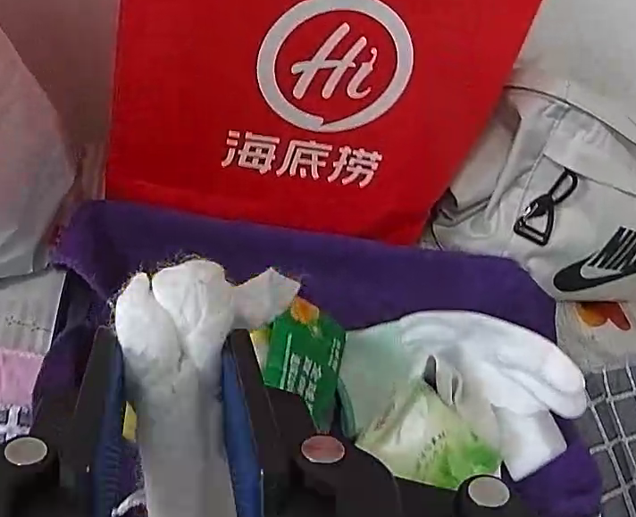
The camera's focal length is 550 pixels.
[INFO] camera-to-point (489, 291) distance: 41 cm.
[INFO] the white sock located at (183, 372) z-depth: 11 cm.
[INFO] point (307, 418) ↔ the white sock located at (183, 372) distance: 3 cm.
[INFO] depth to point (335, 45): 27 cm.
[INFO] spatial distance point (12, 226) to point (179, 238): 10 cm.
